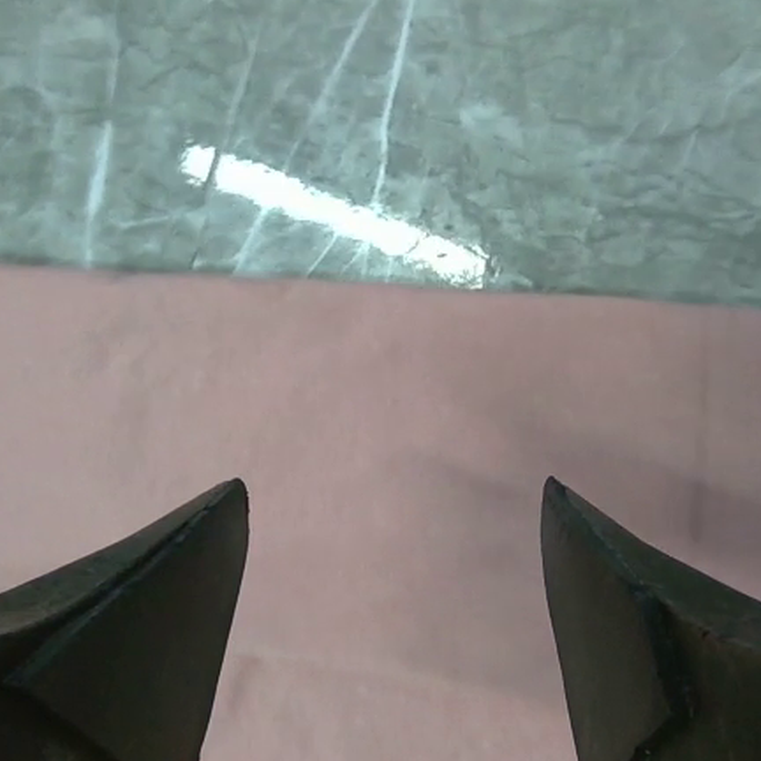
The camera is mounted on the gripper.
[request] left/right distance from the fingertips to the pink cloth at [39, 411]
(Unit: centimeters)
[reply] 13.4 centimetres to the left
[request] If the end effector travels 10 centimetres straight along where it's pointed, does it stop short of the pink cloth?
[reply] no
